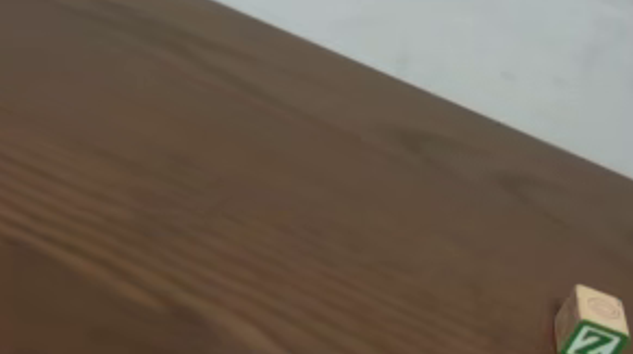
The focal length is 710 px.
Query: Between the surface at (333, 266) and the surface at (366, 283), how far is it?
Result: approx. 0.020 m
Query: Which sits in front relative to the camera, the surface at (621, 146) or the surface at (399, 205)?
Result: the surface at (399, 205)
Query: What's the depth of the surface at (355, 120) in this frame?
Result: approx. 0.526 m
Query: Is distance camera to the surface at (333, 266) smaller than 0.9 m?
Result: yes
